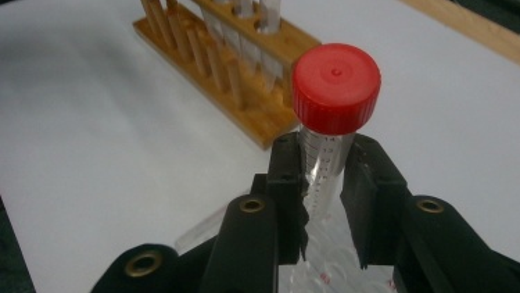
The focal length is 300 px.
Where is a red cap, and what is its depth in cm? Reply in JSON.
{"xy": [336, 77], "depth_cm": 5.5}
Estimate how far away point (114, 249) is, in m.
0.224
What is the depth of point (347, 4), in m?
0.421
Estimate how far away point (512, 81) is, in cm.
34.3
